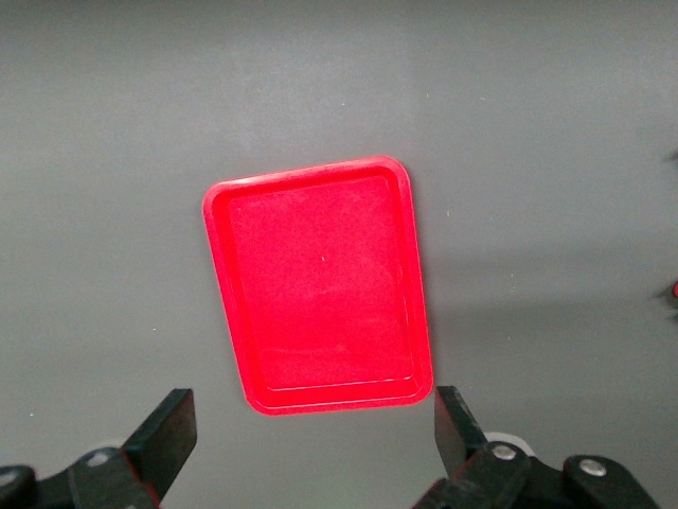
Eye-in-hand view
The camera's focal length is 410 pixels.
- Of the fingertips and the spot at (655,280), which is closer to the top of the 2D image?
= the spot at (655,280)
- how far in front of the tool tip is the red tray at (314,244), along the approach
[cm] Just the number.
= 38.7
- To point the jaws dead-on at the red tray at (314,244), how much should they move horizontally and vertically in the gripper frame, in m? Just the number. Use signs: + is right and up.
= [-0.028, 0.048]
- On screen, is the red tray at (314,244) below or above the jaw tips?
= above
